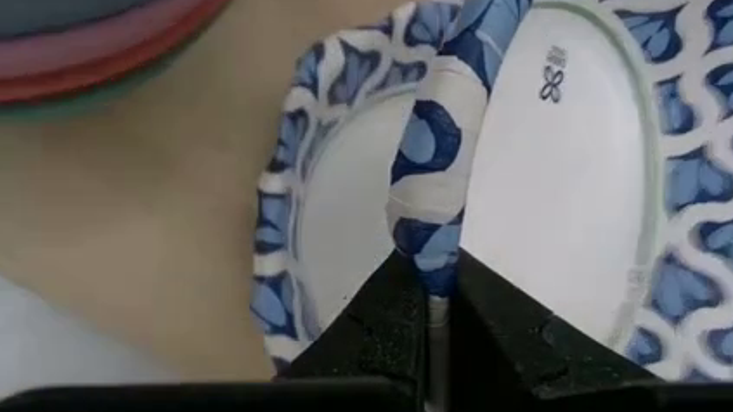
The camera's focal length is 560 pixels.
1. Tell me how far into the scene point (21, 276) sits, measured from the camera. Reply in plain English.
From the lens, point (21, 276) is about 18.9 cm away.
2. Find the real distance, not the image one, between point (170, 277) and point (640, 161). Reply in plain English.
The actual distance between point (170, 277) and point (640, 161) is close to 16.5 cm.
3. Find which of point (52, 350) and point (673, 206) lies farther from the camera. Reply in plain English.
Out of point (52, 350) and point (673, 206), the one further from the camera is point (52, 350).
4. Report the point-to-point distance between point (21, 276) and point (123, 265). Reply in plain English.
A straight line from point (21, 276) to point (123, 265) would be 3.1 cm long.
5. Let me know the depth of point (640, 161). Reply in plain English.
From the viewpoint of this photo, point (640, 161) is 17.9 cm away.
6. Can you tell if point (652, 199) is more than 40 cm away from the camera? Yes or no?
no
